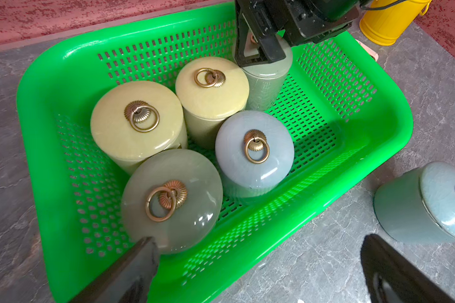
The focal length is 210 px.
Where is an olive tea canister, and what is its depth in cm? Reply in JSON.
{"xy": [187, 173], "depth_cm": 18.5}
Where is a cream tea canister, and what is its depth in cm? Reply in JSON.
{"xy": [211, 97], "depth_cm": 22.8}
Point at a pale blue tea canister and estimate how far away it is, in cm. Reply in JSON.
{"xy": [237, 166], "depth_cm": 20.1}
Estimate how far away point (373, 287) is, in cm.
8.6
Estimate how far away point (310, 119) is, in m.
0.35
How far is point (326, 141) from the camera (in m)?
0.34
